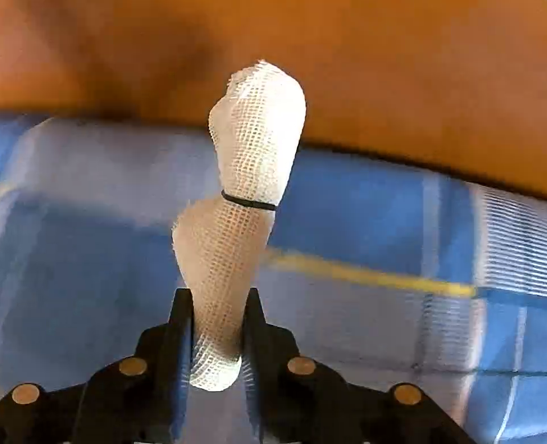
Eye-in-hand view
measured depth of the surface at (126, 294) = 192 mm
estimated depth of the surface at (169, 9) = 153 mm
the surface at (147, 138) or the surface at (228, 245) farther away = the surface at (147, 138)
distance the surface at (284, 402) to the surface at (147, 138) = 204 mm
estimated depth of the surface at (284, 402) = 71 mm
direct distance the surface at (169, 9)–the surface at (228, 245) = 132 mm
